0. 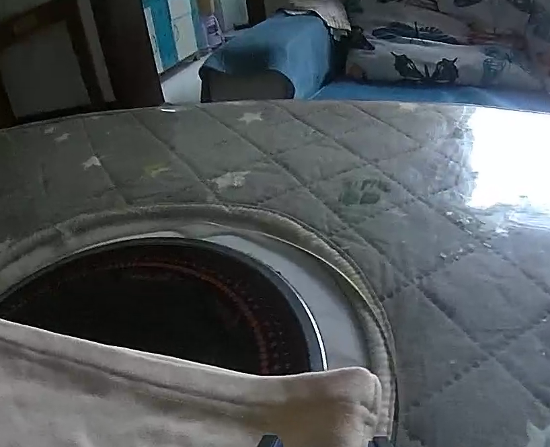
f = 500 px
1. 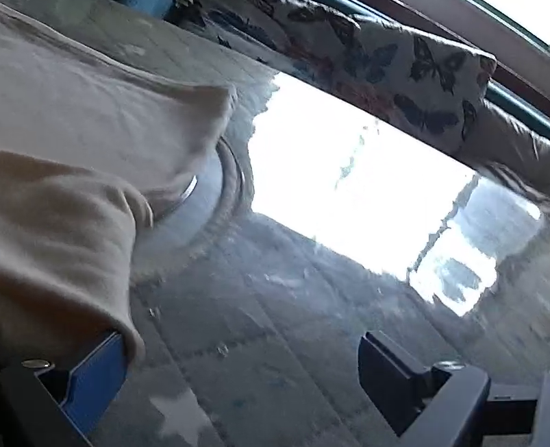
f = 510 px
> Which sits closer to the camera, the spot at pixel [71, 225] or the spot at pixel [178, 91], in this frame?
the spot at pixel [71, 225]
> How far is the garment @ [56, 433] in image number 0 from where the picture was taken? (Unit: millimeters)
189 mm
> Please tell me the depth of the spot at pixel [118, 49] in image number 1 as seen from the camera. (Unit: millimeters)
429 mm
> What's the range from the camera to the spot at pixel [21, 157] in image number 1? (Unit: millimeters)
207 mm
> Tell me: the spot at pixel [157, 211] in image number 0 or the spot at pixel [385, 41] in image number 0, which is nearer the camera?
the spot at pixel [157, 211] in image number 0
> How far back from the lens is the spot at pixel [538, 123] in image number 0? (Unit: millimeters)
374 mm
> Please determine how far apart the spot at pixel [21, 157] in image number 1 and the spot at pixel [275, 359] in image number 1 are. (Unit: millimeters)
143 mm
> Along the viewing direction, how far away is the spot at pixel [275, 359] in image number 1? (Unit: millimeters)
210 mm
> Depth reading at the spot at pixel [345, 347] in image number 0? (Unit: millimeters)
207 mm
